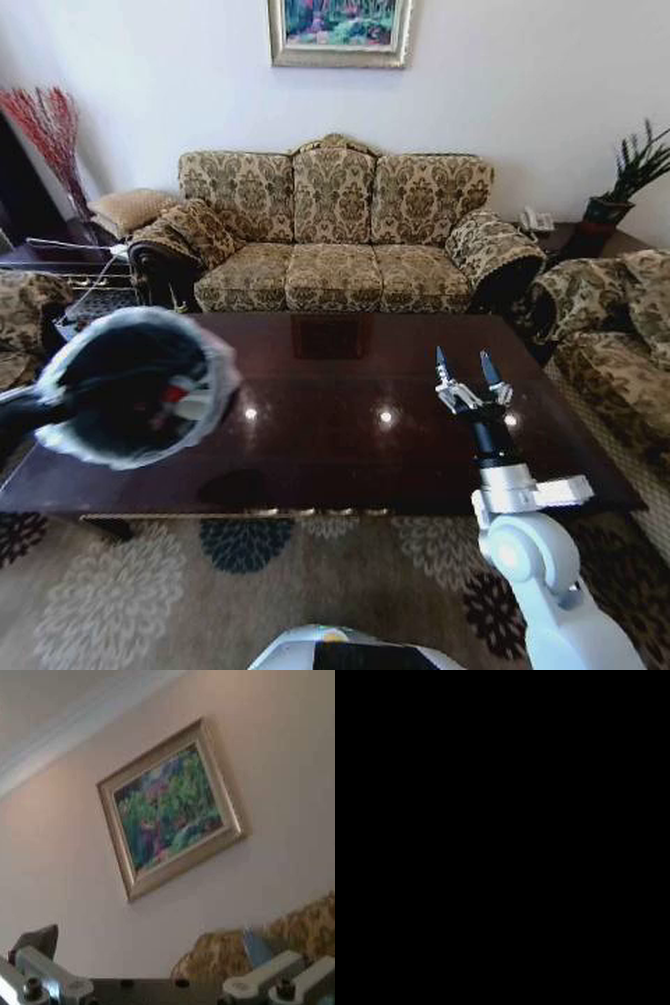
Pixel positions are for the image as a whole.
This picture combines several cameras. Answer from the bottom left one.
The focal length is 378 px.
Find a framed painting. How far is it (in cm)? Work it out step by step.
Position in the image: (173, 808)
Edge pixels: (112, 840), (224, 777)
Size in the image = √((224 − 112)² + (840 − 777)²) = 129 px
Real size ≈ 77.9 cm
Depth = focal length × real size / size in the image = 378 × 77.9 / 129 = 228.3 cm
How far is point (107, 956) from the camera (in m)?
2.38
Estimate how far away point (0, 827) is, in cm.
282.2
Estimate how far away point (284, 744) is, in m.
2.29
